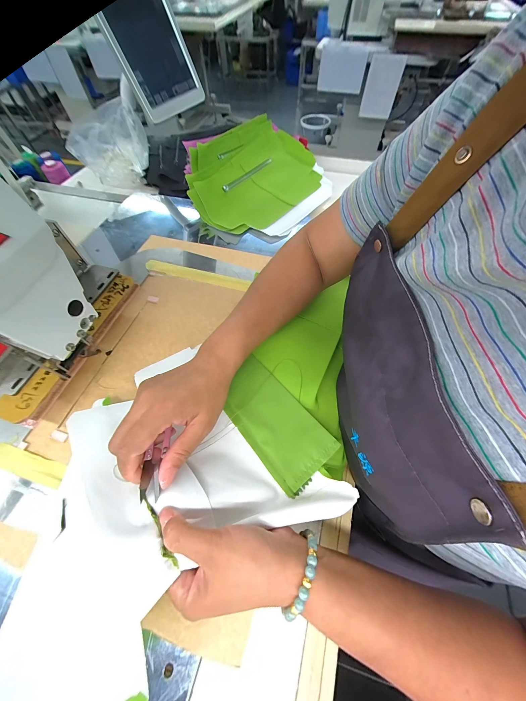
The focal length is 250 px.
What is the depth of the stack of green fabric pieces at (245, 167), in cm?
55.1
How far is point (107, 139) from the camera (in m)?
0.53
